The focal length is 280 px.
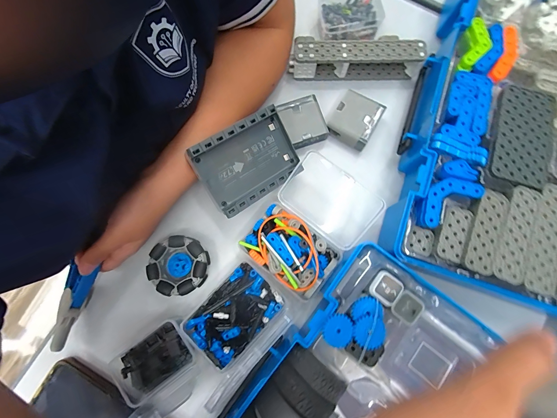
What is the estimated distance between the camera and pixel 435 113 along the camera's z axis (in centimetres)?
27.2

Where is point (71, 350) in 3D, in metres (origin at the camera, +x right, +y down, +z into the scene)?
(-0.219, 0.150, 0.292)

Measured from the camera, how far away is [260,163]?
291 millimetres

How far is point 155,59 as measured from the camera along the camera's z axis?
0.215 metres

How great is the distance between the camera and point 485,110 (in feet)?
0.895

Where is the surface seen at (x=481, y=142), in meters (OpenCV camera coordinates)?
(0.196, -0.065, 0.267)

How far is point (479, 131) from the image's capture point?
0.269 metres

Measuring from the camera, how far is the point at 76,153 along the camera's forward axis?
0.175 meters

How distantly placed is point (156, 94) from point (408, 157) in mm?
264

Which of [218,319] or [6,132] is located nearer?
[6,132]

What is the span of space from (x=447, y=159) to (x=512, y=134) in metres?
0.070

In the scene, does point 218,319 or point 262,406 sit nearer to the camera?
point 262,406

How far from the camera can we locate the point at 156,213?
0.269m

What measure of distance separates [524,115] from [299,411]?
34.1 cm

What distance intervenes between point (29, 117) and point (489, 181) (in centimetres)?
34.5

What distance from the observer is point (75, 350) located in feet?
0.961

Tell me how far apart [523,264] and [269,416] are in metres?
0.254

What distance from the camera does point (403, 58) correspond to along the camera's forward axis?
321mm

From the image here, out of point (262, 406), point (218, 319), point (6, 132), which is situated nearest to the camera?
point (6, 132)

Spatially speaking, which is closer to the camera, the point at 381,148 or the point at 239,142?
the point at 239,142

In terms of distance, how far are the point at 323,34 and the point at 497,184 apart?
0.853ft

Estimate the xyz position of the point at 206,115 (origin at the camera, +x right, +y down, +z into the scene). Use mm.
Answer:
(-75, -97, 286)

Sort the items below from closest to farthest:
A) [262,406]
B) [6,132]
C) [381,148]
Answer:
[6,132] < [262,406] < [381,148]
